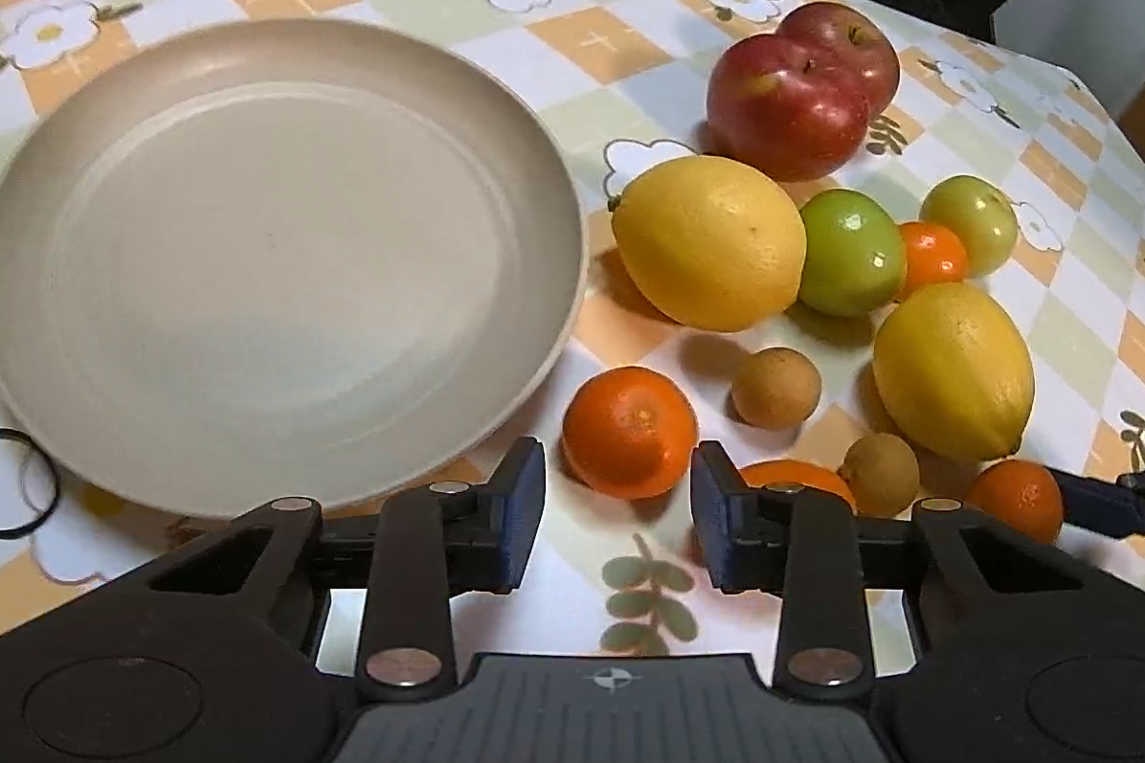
(1) To slide the small brown-yellow round fruit at pixel (774,390) toward the centre of the photo, which side of it should I push, right or left?
Solution: Right.
(2) Which vertical rule-of-thirds line is the small brown-yellow round fruit at pixel (774,390) farther from: right or left?
Solution: Left.
